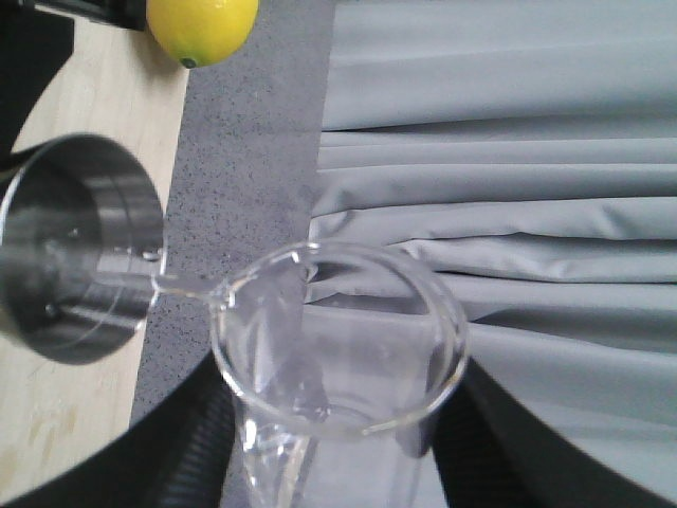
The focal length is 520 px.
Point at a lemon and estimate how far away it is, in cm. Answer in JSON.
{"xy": [198, 32], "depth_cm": 27.9}
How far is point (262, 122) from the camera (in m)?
0.511
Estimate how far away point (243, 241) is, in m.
0.485
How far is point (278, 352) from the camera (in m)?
0.125
